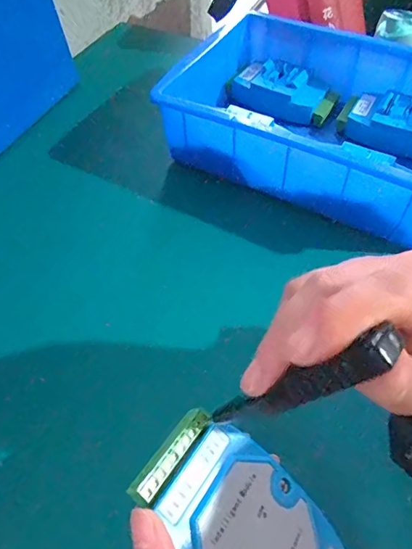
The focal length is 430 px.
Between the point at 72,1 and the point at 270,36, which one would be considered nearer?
the point at 270,36

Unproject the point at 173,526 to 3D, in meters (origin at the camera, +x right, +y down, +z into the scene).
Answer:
(-0.014, 0.113, 0.203)

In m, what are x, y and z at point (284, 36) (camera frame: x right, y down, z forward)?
(0.090, -0.274, 0.476)

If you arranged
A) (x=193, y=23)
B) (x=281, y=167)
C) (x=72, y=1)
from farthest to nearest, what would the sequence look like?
(x=193, y=23)
(x=72, y=1)
(x=281, y=167)

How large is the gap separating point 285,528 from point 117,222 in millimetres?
333

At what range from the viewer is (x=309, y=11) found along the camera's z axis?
0.518 meters

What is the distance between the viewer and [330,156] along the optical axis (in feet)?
1.113

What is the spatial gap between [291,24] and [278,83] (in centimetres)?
6.9

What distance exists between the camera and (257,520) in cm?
22.1

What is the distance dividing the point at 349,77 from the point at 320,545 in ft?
1.447

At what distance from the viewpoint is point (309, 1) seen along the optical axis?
51.1 cm

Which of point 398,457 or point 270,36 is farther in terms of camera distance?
point 270,36

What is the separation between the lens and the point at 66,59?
0.517m

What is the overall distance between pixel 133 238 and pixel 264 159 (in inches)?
6.67

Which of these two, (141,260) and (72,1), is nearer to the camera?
(141,260)

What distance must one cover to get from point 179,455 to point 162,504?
0.022 m

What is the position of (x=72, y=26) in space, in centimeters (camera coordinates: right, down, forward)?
(-19.6, -36.4, 62.0)

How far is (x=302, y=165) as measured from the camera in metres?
0.365

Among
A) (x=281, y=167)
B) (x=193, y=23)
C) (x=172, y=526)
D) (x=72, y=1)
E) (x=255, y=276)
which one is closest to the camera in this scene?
(x=172, y=526)

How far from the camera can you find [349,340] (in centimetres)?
14.2

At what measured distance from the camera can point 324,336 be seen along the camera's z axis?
5.66 inches

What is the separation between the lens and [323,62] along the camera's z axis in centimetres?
46.7

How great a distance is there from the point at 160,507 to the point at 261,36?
0.487 meters
